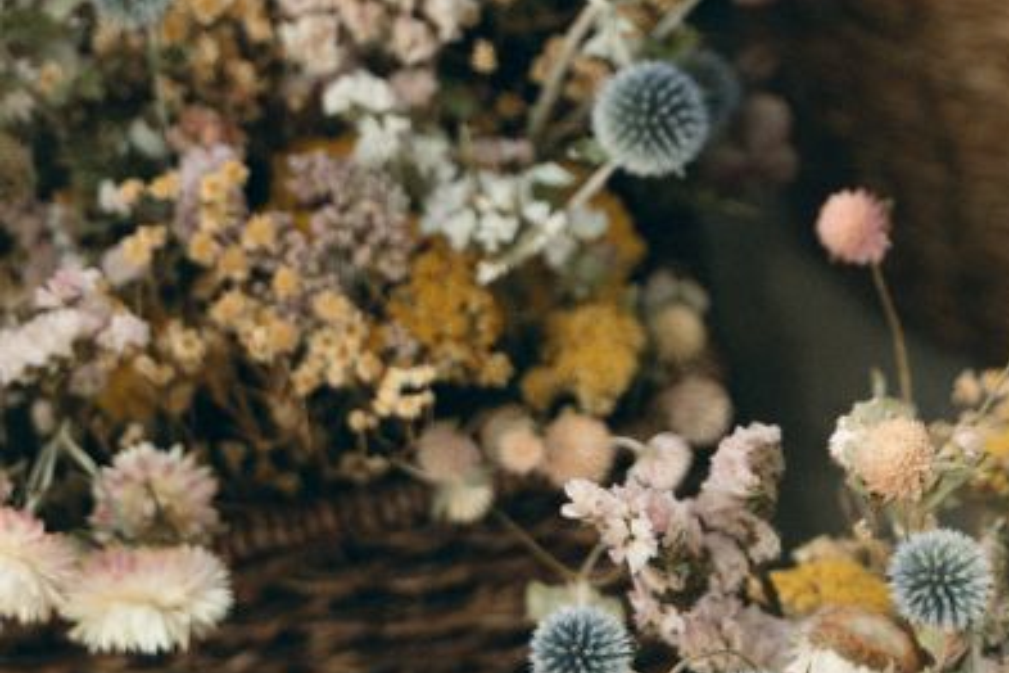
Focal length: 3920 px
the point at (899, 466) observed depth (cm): 102.9
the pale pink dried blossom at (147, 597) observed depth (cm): 112.9
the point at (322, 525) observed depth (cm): 119.1
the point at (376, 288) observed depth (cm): 120.3
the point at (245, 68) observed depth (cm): 122.8
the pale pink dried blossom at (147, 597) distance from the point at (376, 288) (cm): 12.7
